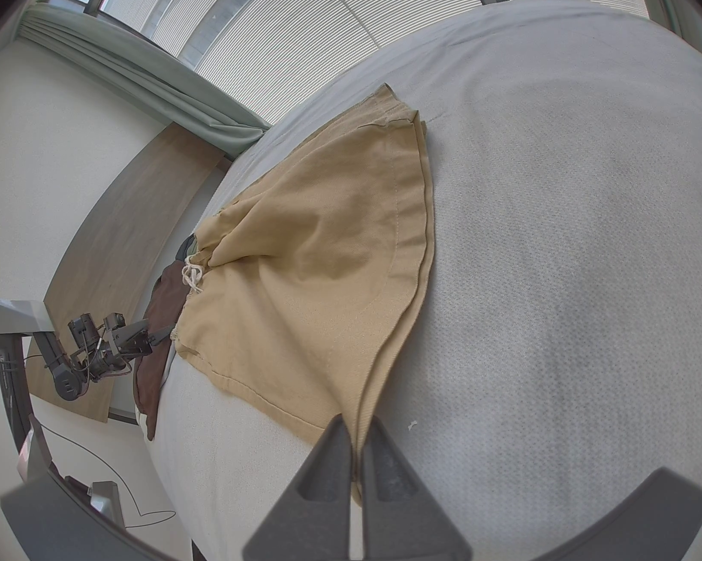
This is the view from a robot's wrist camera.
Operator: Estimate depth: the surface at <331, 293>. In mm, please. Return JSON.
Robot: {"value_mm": 132}
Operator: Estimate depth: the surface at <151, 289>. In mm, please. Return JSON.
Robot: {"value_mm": 764}
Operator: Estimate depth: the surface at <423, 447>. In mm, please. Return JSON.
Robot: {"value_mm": 72}
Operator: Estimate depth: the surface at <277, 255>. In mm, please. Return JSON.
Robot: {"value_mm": 188}
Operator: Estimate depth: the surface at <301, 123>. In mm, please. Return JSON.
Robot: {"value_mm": 531}
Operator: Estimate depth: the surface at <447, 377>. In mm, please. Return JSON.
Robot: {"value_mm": 80}
